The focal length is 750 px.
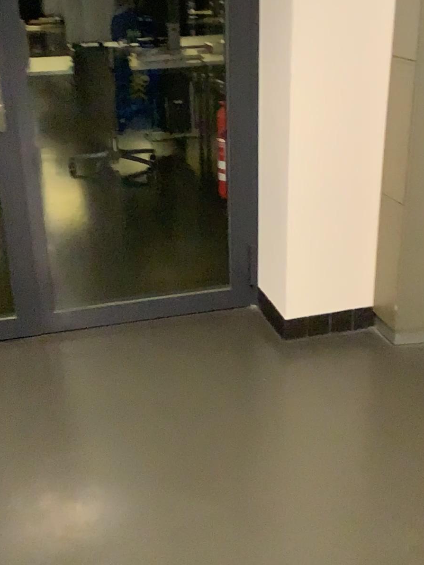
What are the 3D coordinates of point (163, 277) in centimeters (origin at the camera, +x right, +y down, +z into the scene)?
(-22, -2, 345)

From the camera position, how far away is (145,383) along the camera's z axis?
2.67 metres

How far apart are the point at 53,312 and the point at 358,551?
1612mm

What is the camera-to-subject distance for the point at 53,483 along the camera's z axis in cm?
219

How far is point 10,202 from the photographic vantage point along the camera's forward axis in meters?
2.83

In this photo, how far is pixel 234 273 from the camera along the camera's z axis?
3.26 meters

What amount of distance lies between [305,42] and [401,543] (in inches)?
63.1

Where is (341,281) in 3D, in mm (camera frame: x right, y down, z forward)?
(511, -7, 2990)

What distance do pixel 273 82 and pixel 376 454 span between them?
1.43 metres

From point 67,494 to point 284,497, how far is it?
611 millimetres

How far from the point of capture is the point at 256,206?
3075 mm

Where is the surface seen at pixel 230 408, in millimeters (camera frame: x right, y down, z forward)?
(63, 419, 2517)

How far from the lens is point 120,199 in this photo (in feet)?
14.5

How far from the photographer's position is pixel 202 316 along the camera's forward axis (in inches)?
124

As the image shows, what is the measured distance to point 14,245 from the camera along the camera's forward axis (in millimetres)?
2911

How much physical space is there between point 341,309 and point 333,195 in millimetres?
490

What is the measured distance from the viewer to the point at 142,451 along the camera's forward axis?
2.32 m

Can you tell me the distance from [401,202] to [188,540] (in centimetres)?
141
